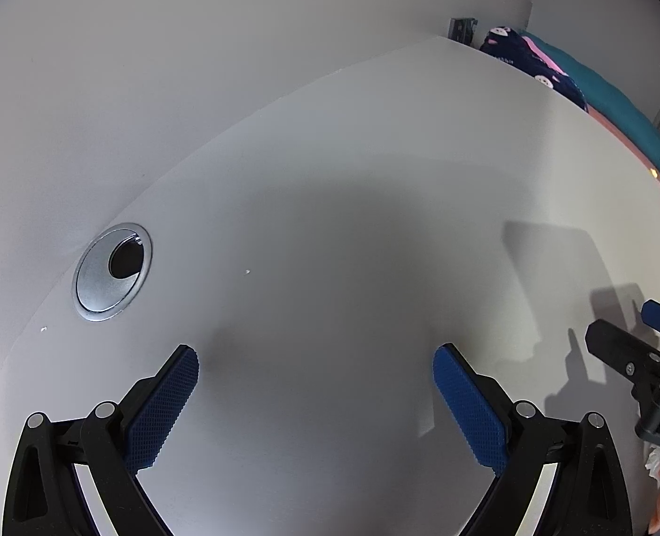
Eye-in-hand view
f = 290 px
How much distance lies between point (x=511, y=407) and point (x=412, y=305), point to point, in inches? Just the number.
2.5
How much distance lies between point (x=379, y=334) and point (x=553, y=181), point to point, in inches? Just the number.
6.8
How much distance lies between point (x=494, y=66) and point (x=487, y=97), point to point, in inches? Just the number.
5.7
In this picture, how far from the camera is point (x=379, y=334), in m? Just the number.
0.112
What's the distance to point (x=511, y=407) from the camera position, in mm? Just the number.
62
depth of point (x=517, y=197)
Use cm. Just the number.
14.6
